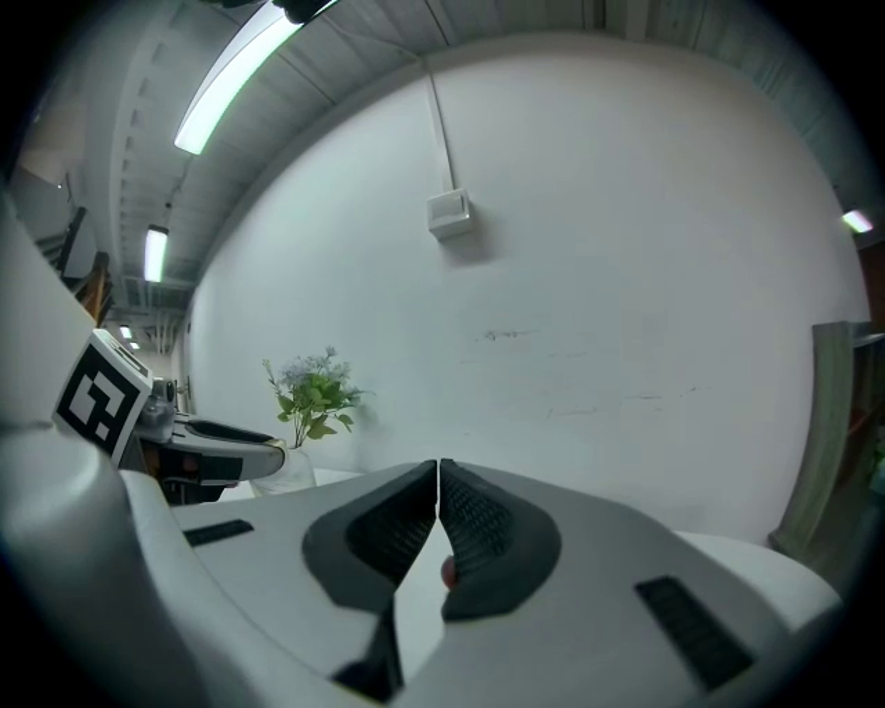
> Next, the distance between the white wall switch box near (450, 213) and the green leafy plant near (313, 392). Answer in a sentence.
The estimated distance from the green leafy plant near (313, 392) to the white wall switch box near (450, 213) is 16.5 inches.
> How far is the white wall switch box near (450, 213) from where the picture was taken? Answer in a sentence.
The white wall switch box near (450, 213) lies at roughly 13.9 inches from the camera.
